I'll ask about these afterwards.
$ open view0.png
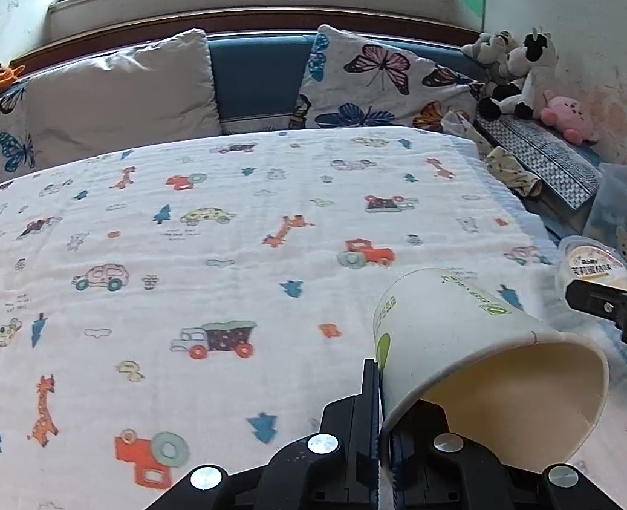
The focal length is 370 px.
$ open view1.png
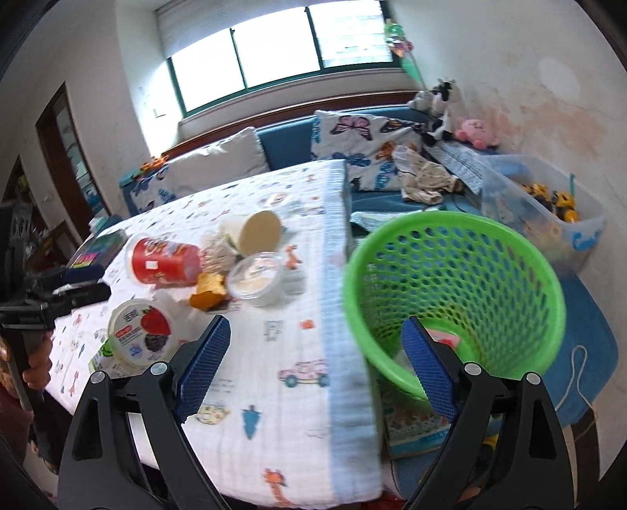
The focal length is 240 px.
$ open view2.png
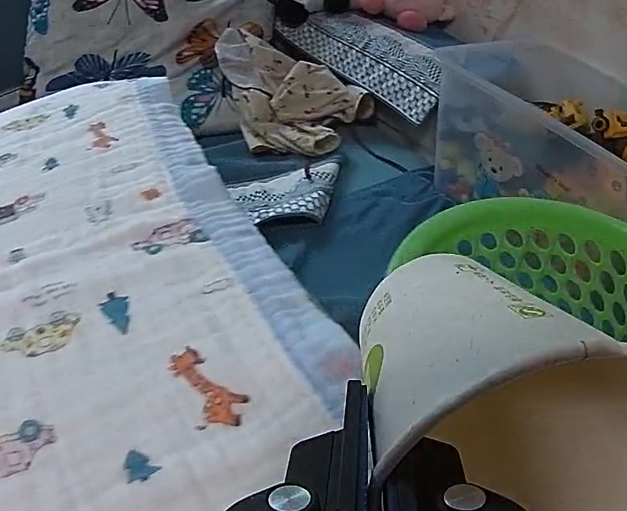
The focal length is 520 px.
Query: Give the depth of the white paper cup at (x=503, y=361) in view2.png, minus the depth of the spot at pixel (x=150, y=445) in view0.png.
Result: -0.081 m.
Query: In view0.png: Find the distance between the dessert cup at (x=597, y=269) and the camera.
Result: 0.205 m.
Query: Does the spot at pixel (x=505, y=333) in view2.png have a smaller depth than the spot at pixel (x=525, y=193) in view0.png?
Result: Yep.
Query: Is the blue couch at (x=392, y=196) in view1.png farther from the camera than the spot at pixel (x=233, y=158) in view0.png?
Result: Yep.
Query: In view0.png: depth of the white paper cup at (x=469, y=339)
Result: 0.088 m.
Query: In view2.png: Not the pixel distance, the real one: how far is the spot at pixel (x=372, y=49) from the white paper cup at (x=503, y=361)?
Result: 1.064 m.
